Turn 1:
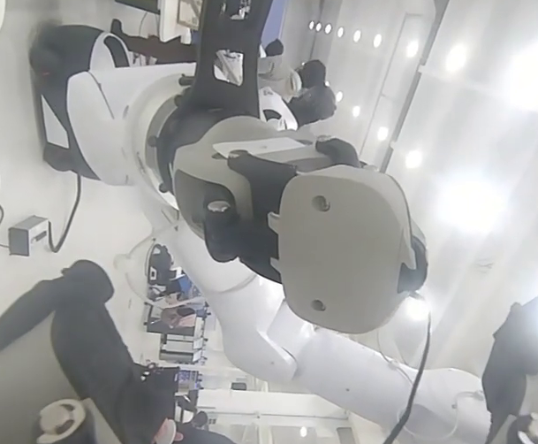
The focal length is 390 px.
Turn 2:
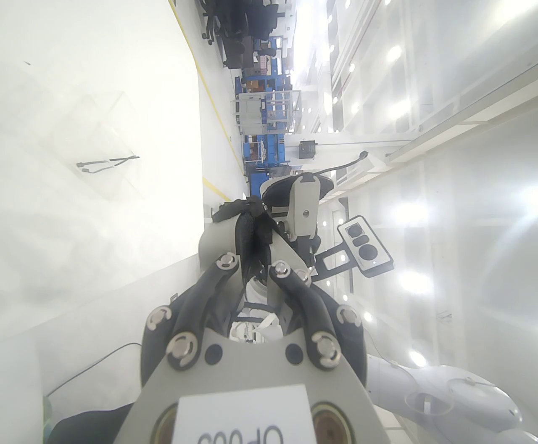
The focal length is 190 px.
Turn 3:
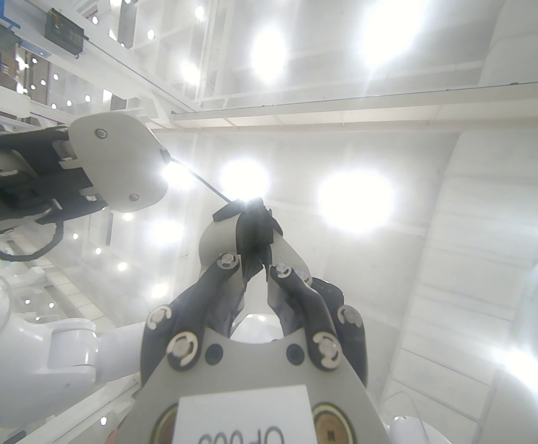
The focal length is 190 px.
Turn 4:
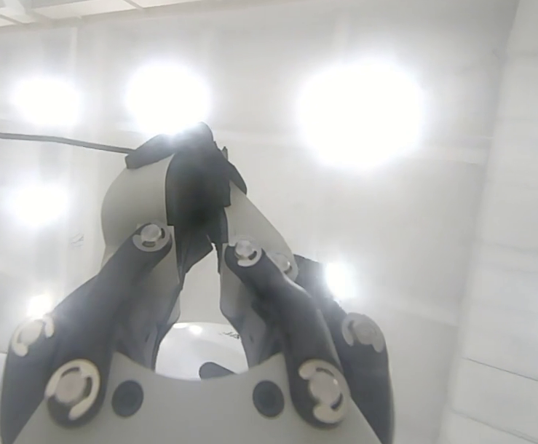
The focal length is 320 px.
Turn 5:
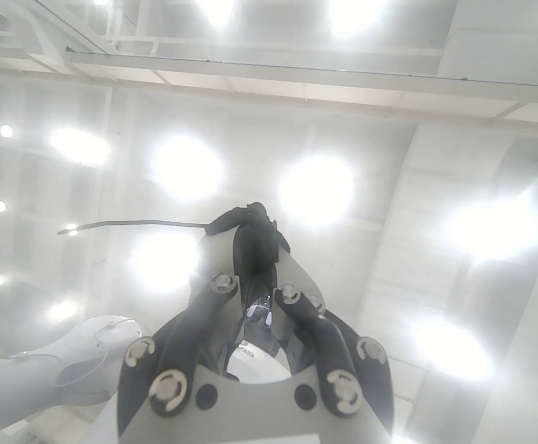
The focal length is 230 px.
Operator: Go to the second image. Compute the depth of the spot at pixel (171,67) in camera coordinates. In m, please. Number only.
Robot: 0.428
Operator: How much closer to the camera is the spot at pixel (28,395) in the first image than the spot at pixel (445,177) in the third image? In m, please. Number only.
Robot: 3.862
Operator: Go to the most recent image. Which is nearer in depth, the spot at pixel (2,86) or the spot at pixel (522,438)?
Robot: spot at pixel (522,438)
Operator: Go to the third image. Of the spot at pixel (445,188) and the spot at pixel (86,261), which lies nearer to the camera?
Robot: spot at pixel (445,188)
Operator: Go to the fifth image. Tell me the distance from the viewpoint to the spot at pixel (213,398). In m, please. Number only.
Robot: 0.057
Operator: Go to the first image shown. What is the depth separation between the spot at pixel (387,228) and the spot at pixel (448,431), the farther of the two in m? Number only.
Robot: 0.310
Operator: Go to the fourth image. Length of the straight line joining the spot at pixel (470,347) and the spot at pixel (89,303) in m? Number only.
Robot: 5.950
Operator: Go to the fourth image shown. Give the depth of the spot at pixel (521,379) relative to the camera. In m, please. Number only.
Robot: 5.182
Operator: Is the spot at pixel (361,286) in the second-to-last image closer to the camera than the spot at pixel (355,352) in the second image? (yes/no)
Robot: no
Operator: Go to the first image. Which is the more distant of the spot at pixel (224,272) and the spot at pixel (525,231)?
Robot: spot at pixel (525,231)
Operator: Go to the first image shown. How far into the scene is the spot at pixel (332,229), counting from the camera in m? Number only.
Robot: 0.127
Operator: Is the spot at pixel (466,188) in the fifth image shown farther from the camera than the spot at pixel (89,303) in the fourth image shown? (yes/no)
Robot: yes
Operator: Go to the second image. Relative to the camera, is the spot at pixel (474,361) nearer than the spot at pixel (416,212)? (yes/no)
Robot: yes
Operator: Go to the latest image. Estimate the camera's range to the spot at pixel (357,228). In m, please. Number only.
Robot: 4.999
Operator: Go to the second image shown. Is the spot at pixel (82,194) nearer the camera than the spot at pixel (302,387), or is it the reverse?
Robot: spot at pixel (302,387)
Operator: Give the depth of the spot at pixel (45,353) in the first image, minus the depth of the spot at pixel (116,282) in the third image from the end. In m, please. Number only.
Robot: -5.749
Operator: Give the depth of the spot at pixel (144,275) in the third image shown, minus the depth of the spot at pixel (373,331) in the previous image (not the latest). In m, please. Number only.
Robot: 5.346
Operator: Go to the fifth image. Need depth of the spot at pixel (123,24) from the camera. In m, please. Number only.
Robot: 4.519
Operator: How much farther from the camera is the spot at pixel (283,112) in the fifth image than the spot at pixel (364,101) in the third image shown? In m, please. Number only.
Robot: 1.015
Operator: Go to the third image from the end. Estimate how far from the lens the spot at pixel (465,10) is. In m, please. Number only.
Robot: 3.473
